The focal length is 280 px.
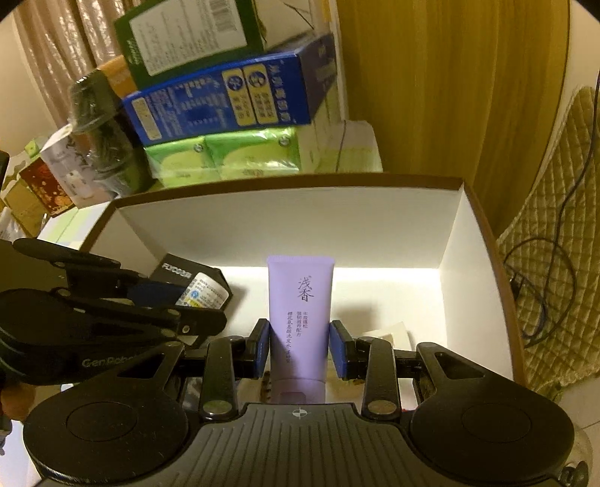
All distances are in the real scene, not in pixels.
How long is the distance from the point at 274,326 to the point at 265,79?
265 millimetres

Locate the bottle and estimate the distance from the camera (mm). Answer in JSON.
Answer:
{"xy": [300, 318], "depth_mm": 138}

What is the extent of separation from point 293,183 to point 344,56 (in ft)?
1.172

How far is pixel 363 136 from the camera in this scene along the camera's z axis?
17.70 inches

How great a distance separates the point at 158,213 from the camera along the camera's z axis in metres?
0.259

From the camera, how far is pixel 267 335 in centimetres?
13.2

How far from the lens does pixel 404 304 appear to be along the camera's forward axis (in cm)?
25.2

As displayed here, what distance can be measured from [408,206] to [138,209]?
260 millimetres

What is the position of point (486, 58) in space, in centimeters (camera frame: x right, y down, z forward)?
(35.3, -37.7, 33.2)

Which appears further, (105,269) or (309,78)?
(309,78)

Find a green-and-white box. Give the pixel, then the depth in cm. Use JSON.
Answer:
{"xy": [188, 38], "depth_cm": 23.3}

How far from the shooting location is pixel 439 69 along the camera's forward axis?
1.244ft

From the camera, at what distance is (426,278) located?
0.261 metres

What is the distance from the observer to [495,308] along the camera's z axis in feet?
0.434

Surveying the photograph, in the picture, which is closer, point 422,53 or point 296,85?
point 296,85

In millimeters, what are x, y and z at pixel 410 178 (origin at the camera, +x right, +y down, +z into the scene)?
(83, -60, 191)

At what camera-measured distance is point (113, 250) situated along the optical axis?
25.8 cm

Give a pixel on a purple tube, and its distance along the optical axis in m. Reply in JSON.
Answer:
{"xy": [300, 300], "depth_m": 0.144}

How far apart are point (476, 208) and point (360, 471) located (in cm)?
18.6

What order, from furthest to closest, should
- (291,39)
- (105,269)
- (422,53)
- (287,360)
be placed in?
(422,53) > (291,39) > (105,269) > (287,360)
